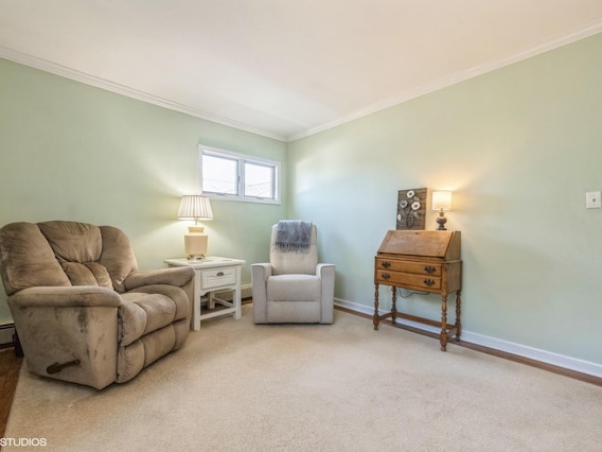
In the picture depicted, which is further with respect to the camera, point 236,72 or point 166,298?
point 236,72

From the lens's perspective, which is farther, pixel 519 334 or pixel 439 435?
pixel 519 334

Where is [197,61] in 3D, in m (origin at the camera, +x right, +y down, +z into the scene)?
(-0.85, -1.36, 2.43)

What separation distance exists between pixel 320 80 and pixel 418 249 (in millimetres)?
1763

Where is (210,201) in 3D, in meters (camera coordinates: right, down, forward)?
(-1.09, -0.30, 3.57)

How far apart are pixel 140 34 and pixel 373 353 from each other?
291cm

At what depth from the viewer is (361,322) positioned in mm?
3088

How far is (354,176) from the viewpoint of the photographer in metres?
3.52

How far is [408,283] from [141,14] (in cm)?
280

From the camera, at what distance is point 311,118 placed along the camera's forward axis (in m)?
3.66

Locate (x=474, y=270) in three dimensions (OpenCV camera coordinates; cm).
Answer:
(149, 38, 258)

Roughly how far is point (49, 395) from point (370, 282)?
2800 millimetres

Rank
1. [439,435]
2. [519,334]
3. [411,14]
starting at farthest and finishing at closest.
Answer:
[519,334], [411,14], [439,435]

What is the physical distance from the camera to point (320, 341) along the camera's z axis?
2561 mm

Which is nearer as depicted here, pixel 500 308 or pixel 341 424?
pixel 341 424

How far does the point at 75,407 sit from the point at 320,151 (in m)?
3.39

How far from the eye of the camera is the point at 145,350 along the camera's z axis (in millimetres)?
1913

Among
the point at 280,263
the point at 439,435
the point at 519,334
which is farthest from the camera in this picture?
the point at 280,263

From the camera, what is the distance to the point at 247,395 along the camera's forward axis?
1.71 meters

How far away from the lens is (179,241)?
3.33 meters

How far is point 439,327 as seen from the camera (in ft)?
9.06

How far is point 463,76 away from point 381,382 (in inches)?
102

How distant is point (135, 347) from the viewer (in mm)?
1833
